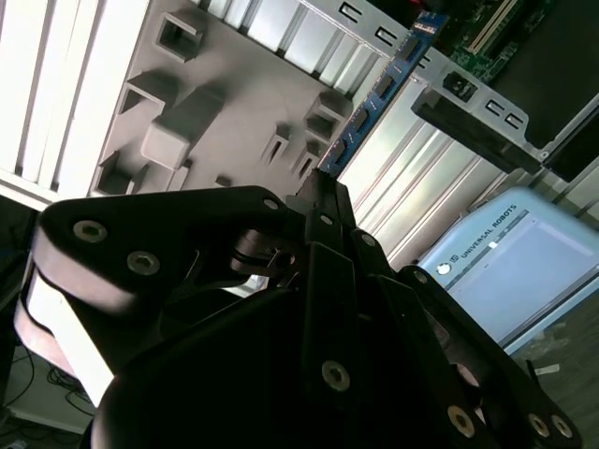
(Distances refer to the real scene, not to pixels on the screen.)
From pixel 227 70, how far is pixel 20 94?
0.705ft

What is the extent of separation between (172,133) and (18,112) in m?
0.253

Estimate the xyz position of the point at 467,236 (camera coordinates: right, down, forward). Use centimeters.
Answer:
(18.5, 1.5, 40.5)

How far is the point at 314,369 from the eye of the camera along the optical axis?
65 millimetres

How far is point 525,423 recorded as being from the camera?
0.081 metres

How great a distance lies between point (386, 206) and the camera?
0.435 m

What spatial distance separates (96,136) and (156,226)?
0.372m

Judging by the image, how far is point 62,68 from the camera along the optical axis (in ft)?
1.166

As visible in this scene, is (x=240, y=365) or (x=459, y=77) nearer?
(x=240, y=365)

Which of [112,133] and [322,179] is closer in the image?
[322,179]

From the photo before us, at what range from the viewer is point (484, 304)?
0.476 m

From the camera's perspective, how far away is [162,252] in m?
0.077

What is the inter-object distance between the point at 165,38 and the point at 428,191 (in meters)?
0.309

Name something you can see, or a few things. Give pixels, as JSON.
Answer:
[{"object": "ram", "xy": [374, 94]}]

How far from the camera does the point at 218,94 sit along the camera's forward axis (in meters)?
0.365

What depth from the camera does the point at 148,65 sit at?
1.153ft

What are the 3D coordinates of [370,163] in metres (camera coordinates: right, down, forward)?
(0.079, -0.065, 0.406)

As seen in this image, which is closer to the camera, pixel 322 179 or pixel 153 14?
pixel 322 179
